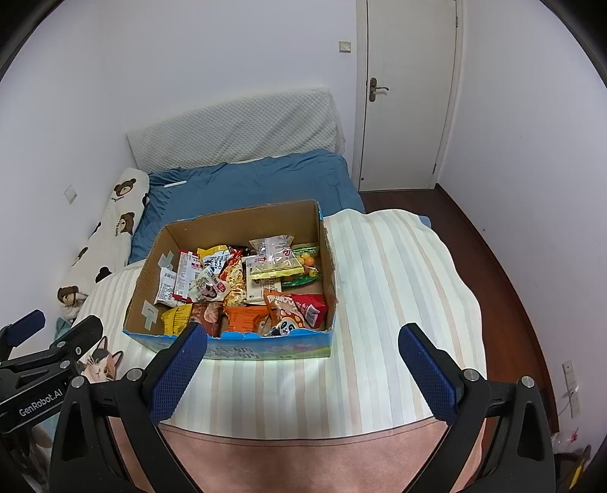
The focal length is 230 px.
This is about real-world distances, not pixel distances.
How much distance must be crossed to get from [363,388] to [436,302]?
219mm

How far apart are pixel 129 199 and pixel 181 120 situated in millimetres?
738

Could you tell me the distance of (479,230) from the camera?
154.2 cm

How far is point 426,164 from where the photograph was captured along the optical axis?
1.939 metres

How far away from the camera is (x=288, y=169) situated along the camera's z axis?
1.630 metres

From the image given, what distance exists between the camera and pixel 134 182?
135.8 cm

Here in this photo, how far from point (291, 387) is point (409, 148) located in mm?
2153

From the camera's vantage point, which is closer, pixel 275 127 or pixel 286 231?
pixel 286 231

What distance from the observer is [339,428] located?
302 mm

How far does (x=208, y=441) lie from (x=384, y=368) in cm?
34.7

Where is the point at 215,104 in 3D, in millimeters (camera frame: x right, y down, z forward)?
(-684, -1171, 1411)

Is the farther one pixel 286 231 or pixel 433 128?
pixel 433 128

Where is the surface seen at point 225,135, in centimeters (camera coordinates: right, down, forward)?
(-63.0, -97.4, 161.1)

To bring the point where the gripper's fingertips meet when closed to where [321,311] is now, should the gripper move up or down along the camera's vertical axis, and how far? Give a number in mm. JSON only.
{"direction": "down", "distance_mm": 59}

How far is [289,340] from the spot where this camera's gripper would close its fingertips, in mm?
201

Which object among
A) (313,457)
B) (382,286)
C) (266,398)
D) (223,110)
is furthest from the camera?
(223,110)

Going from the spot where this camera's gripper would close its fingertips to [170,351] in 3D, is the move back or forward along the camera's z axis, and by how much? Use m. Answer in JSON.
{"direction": "back", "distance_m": 0.050}

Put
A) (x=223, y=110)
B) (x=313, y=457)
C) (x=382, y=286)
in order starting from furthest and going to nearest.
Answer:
(x=223, y=110), (x=382, y=286), (x=313, y=457)

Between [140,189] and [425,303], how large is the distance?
73.16 inches

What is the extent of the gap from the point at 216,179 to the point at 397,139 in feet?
5.172

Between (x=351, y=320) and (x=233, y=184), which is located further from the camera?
(x=233, y=184)

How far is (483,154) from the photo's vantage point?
1.315m

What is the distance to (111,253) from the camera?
3.327ft

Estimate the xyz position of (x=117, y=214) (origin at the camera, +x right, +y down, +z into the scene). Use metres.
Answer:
(-1.292, -0.293, 1.201)

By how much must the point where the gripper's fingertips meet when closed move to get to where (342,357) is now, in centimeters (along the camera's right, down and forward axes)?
(6.5, 13.8, 24.8)

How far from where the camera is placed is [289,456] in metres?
0.281

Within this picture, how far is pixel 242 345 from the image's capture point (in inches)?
12.64
